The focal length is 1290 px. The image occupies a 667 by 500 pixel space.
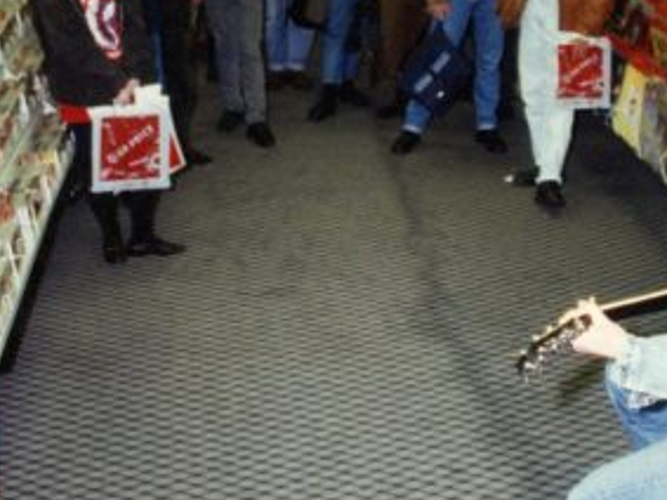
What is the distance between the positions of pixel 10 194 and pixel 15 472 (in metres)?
1.44

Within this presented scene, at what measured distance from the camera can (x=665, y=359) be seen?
2423mm

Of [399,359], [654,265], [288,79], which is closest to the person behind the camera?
[399,359]

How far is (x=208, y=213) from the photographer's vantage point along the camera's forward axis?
613cm

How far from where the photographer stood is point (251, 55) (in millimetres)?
6941

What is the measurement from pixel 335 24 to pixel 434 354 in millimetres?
3469

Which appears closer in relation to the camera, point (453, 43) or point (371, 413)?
point (371, 413)

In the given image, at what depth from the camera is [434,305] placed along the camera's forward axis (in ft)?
16.8

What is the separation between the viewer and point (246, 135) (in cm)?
734

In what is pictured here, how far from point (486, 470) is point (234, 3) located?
369cm

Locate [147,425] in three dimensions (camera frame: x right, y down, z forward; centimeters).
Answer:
(-60, 56, 417)

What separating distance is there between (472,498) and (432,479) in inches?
5.8

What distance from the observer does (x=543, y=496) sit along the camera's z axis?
3787 millimetres

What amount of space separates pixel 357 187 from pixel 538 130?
956mm

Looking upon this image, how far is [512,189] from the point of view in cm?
645

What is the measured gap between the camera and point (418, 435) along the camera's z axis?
4.13 metres

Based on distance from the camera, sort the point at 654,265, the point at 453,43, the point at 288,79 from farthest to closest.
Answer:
the point at 288,79 > the point at 453,43 > the point at 654,265

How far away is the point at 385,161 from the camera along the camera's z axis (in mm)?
6938

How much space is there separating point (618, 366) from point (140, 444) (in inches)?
78.1

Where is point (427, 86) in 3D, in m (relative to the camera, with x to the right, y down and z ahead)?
(0.50, -0.87, 6.86)

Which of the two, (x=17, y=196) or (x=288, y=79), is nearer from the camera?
(x=17, y=196)

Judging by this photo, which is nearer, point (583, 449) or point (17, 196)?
point (583, 449)

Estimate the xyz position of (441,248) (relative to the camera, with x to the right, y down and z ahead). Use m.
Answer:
(0.48, -0.01, 5.71)
